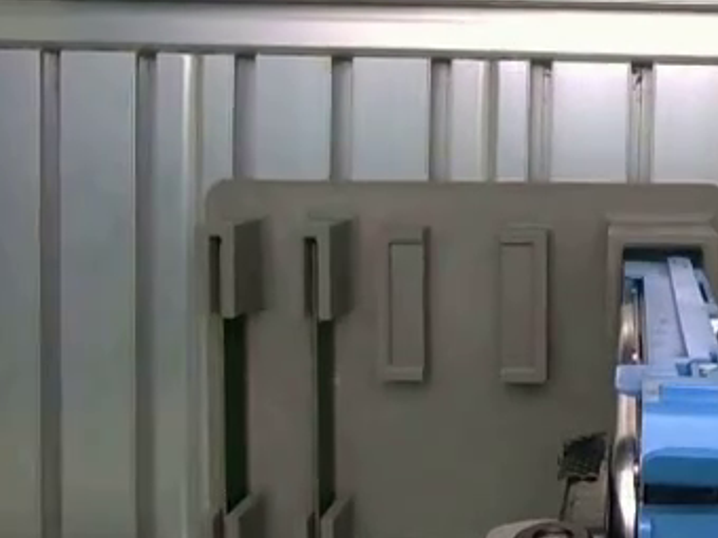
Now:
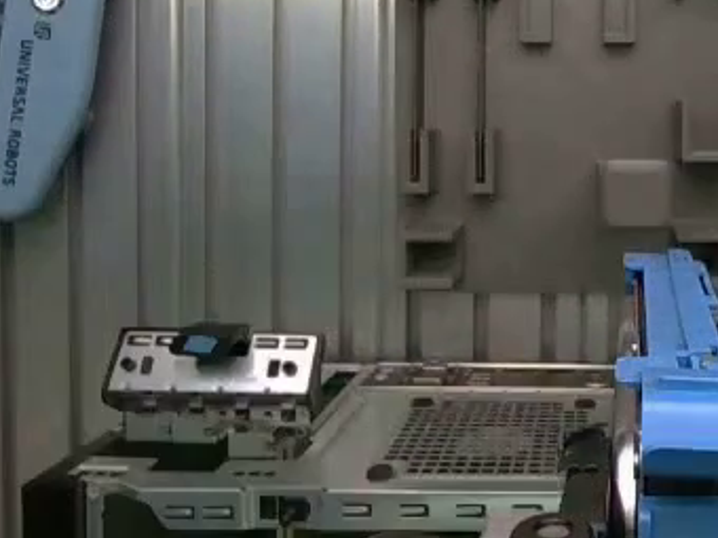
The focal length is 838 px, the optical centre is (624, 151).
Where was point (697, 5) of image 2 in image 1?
hidden
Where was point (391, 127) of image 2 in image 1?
[207, 482]
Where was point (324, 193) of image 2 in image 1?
out of view
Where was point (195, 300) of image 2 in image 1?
out of view
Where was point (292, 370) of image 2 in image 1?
out of view
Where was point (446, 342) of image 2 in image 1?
out of view
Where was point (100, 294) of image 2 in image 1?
out of view
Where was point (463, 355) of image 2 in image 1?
out of view
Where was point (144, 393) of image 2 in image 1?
out of view
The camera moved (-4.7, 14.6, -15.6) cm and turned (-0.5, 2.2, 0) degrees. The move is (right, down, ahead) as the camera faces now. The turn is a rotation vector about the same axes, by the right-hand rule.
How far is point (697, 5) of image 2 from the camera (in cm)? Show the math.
Same point in image 1: hidden, so can't triangulate
Estimated depth: about 48.1 cm
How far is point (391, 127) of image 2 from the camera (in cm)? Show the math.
Same point in image 1: (207, 482)
Lens distortion: small
Without the rotation = (207, 482) rotated by (0.5, -2.2, 0) degrees = (168, 480)
Parallax in y = 480 - 127 = 353 px
Pixels from centre = 480 - 151 = 329 px
Depth = (focal length * move down - pixels from centre * move ahead) / parallax = (838 * 14.6 - 329 * (-15.6)) / 353 = (12234.8 - (-5132.4)) / 353 = 17367.2 / 353 = 49.2 cm
